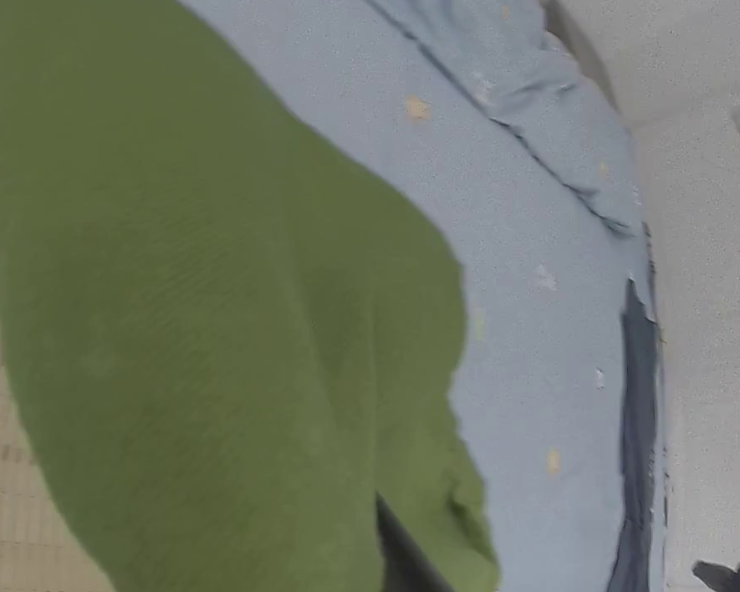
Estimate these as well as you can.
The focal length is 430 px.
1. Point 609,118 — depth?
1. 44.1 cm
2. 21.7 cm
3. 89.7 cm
3
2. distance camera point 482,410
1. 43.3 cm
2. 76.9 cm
1
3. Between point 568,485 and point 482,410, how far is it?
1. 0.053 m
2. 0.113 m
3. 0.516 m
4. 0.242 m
4
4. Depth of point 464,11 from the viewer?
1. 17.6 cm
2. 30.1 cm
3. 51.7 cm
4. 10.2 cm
3
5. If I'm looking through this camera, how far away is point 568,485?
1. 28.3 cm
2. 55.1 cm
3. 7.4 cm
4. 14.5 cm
2
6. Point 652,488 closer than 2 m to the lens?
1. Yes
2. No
1
